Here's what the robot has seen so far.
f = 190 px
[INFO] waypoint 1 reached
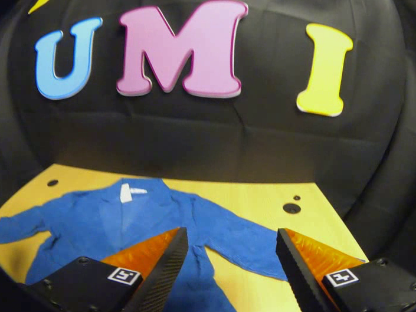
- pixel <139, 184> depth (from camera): 55.2 cm.
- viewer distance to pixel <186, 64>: 40.4 cm.
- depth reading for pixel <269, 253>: 33.5 cm.
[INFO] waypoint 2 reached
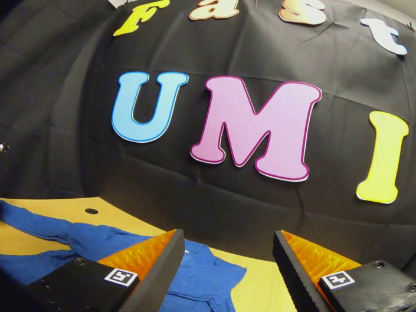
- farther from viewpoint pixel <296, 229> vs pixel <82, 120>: Pixel <82, 120>.
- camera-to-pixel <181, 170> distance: 56.5 cm.
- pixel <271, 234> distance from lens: 47.2 cm.
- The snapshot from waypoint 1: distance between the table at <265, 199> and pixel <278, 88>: 35.3 cm.
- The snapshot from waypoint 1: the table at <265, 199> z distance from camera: 52.4 cm.
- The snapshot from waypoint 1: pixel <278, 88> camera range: 42.0 cm.
